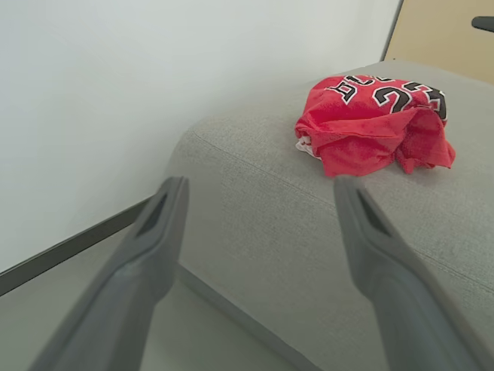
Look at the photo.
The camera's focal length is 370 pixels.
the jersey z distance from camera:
42 centimeters.
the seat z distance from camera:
41 centimeters.
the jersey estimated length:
18 centimeters.
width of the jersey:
12 centimeters.
